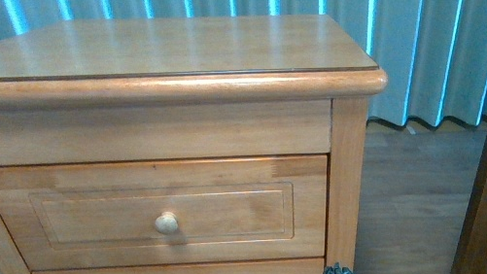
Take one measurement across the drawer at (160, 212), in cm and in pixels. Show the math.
Actual size: about 37.1 cm
Edge pixels: (4, 219), (325, 205)
Size in the image = sqrt((325 - 4)^2 + (219 - 205)^2) = 321 px
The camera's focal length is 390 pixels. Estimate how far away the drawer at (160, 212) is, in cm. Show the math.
Distance from the camera = focal length * actual size / size in the image = 390 * 37.1 / 321 = 45.1 cm
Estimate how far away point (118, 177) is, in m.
0.42
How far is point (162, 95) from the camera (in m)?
0.36
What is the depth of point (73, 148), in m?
0.40
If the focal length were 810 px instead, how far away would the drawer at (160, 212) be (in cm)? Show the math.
Distance from the camera = focal length * actual size / size in the image = 810 * 37.1 / 321 = 93.6 cm
